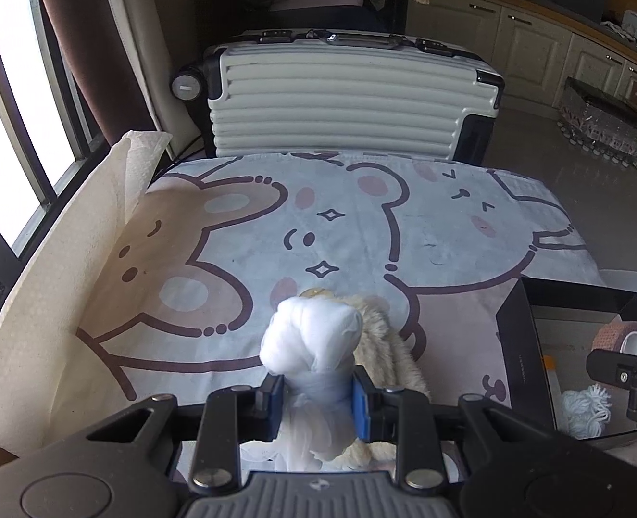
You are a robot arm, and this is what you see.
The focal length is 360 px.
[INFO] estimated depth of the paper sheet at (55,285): 28.9 cm
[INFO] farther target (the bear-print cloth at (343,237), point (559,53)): point (559,53)
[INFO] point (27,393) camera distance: 23.9 cm
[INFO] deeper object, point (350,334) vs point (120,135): point (120,135)
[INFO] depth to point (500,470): 5.5 cm
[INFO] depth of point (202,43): 69.5 cm
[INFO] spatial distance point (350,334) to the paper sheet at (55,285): 31.7 cm
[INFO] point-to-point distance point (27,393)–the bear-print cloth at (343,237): 41.0 cm
